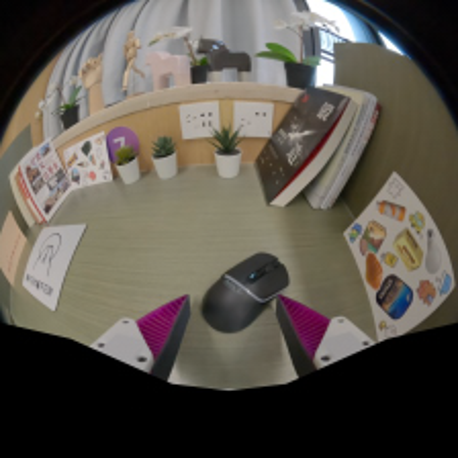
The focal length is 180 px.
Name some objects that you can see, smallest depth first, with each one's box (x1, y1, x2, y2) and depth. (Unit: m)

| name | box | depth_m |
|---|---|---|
| black computer mouse | [202, 254, 288, 333] | 0.172 |
| black hardcover book | [256, 88, 350, 202] | 0.232 |
| white power outlet | [180, 102, 221, 139] | 0.334 |
| white power outlet | [233, 102, 274, 137] | 0.338 |
| purple round sticker | [106, 127, 139, 164] | 0.346 |
| potted succulent plant | [151, 137, 178, 180] | 0.350 |
| potted succulent plant | [114, 145, 141, 184] | 0.356 |
| potted succulent plant | [209, 125, 241, 178] | 0.363 |

